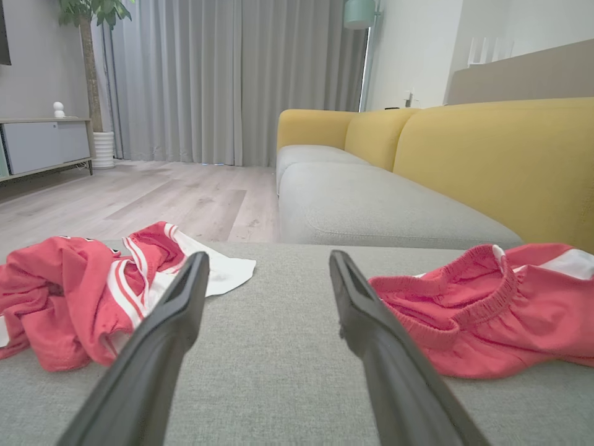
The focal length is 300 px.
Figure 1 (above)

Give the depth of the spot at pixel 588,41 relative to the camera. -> ~3.4 feet
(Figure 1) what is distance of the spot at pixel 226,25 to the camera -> ~10.8 feet
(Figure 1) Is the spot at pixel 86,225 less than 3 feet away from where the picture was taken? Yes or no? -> no
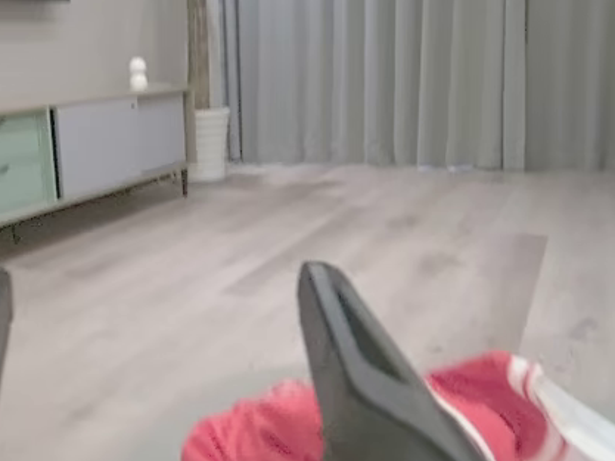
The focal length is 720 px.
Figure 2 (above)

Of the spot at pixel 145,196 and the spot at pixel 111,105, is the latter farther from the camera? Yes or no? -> no
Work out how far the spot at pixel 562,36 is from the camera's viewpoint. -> ~11.8 feet
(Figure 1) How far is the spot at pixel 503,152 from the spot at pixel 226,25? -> ~10.9 feet
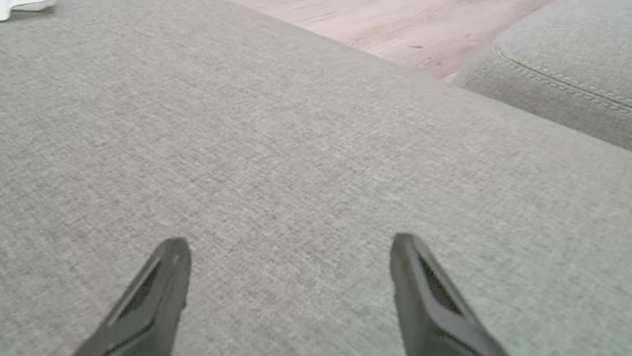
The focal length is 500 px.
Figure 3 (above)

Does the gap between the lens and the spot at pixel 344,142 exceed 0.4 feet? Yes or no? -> yes
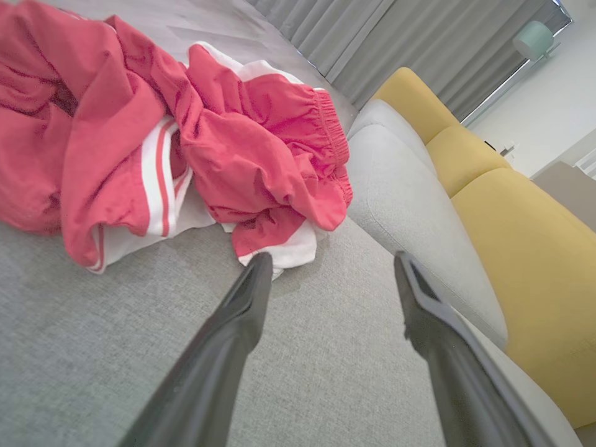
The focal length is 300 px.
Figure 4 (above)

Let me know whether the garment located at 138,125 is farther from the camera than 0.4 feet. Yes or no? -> yes
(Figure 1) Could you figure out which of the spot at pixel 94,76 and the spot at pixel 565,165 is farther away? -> the spot at pixel 94,76
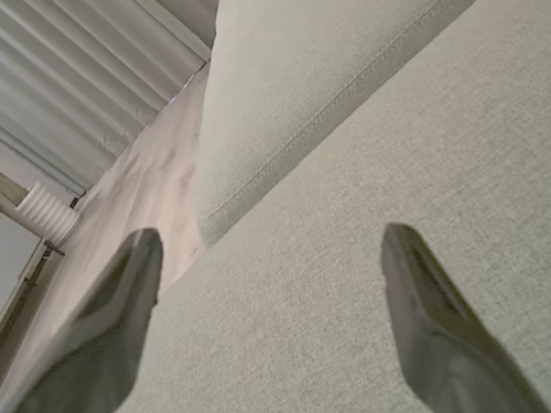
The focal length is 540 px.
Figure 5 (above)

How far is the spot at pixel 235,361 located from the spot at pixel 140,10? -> ~11.7 feet
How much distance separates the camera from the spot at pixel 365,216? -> ~1.0 feet
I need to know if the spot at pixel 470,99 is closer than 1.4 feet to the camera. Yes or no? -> yes
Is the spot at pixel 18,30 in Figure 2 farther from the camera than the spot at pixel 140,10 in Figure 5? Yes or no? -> no
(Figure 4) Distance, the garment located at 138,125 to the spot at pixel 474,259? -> ~3.4 feet
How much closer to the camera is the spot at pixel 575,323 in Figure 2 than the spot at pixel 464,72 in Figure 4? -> 4.4 feet
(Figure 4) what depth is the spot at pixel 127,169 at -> ~0.6 feet
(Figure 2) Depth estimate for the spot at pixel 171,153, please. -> ~9.9 feet
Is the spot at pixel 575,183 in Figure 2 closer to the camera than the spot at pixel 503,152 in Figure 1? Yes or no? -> no
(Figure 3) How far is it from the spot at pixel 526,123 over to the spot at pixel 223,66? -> ~0.5 feet
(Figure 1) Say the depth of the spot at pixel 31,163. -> ~6.2 feet
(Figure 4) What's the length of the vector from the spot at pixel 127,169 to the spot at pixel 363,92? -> ~11.8 feet
